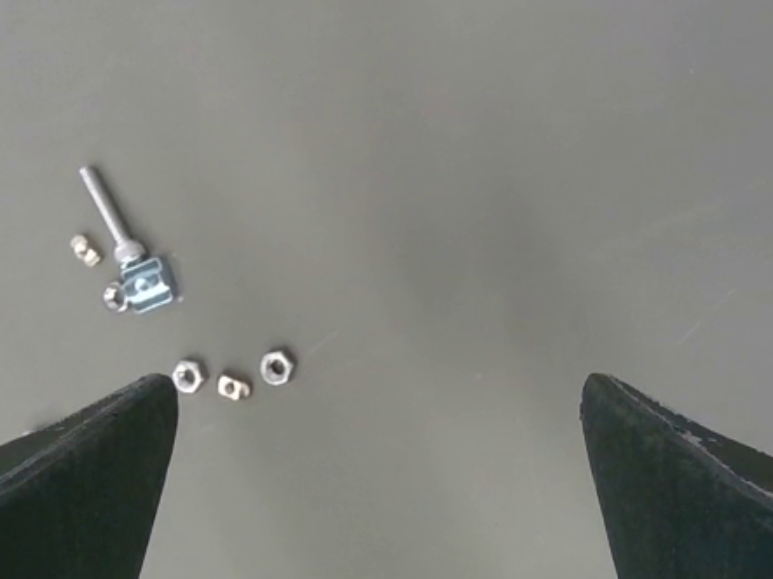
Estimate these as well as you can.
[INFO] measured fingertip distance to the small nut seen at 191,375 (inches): 6.7
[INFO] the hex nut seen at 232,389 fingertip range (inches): 6.2
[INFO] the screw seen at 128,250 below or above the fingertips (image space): above
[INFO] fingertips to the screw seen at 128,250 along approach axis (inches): 4.9
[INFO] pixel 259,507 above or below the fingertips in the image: below
